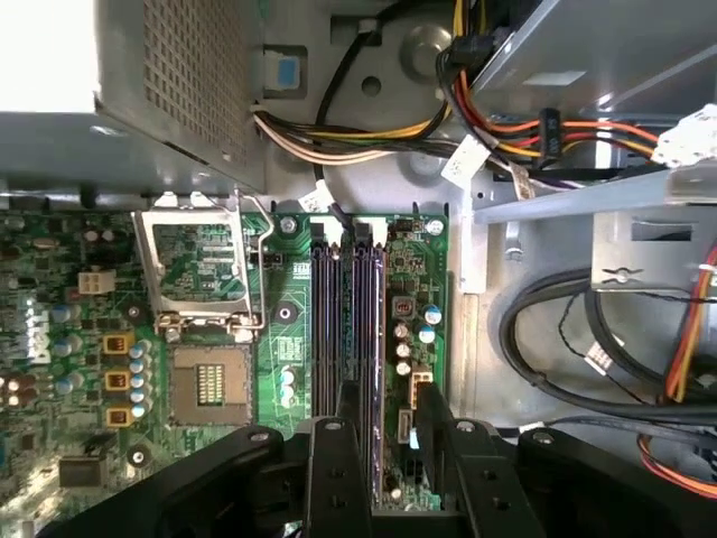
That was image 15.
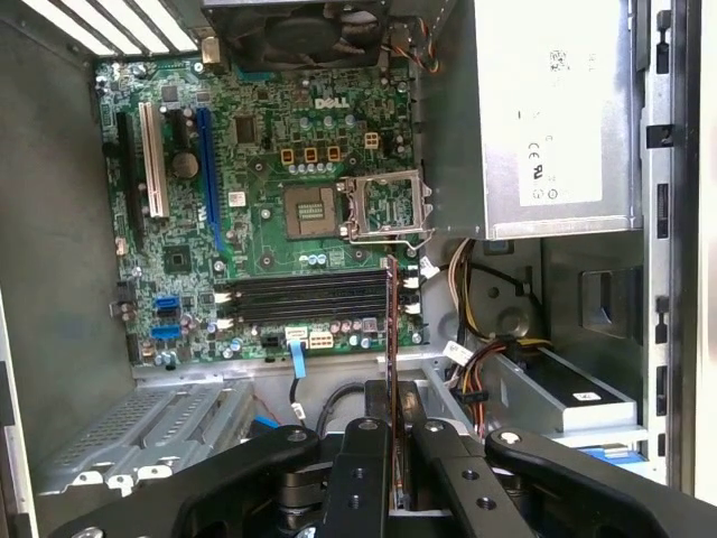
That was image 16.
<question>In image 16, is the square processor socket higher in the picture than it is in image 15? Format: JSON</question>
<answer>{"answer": "yes"}</answer>
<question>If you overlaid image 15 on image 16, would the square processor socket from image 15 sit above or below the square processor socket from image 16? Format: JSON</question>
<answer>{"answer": "below"}</answer>
